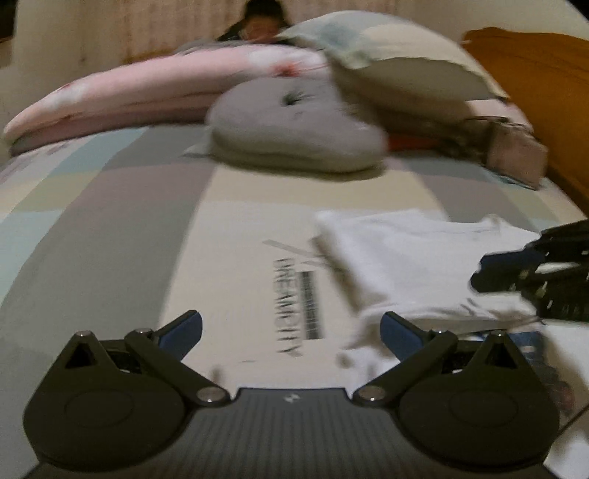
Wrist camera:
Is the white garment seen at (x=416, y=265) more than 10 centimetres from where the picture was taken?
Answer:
yes
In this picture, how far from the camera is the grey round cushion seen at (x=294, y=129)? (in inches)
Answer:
~15.0 inches
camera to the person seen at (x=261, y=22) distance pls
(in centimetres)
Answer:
~85.5 centimetres
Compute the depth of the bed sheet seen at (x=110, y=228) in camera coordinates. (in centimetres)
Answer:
~29.0 centimetres
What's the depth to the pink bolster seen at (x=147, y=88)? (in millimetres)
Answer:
~527 millimetres
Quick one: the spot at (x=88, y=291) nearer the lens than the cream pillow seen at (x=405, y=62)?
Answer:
yes
